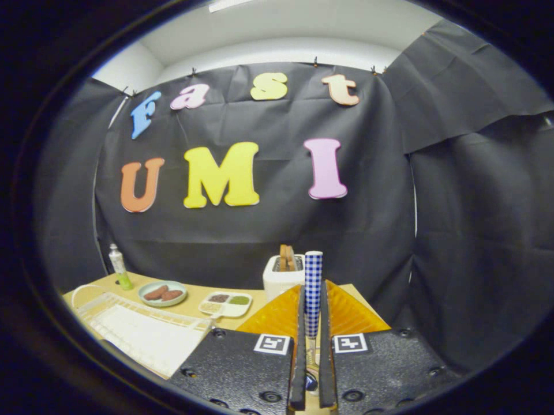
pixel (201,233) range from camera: 759 millimeters.
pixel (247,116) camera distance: 761 millimeters.
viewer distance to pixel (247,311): 471 millimeters.
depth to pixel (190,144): 766 millimeters.
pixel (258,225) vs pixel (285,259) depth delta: 265 millimeters.
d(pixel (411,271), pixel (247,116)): 1162 millimeters.
